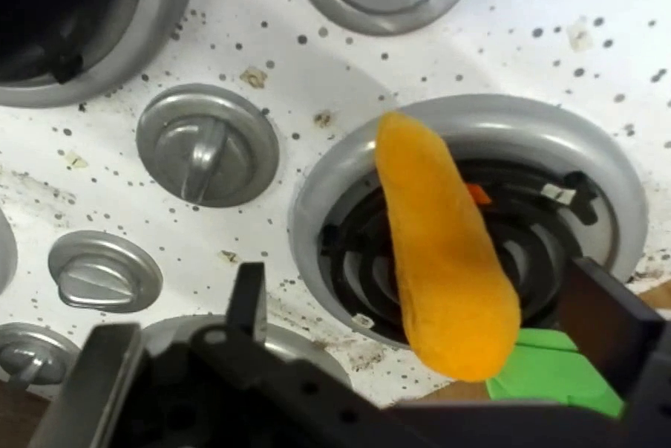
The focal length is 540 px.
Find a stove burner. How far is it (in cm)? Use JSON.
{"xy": [310, 203], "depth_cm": 20.8}
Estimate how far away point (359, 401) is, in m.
0.088
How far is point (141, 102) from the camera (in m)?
0.195
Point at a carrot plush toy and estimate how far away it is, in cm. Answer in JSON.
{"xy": [447, 254], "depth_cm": 15.7}
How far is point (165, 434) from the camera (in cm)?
10.8
